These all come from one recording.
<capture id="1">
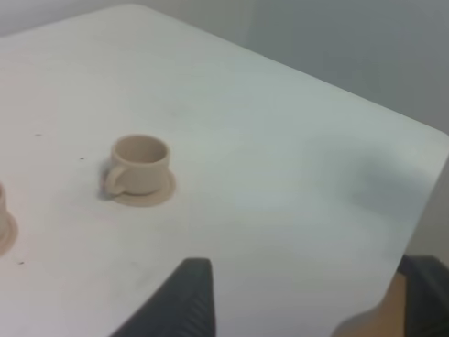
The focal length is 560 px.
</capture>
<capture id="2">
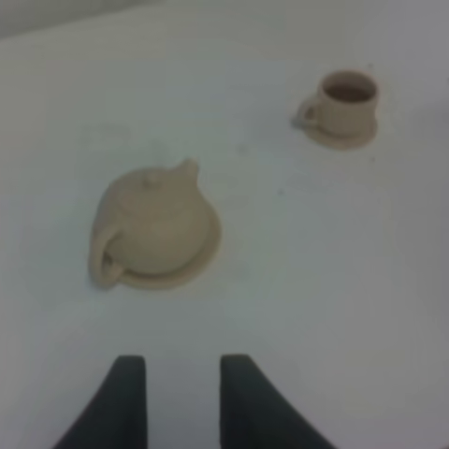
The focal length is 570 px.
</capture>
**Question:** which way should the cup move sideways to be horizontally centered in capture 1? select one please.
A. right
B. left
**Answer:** A

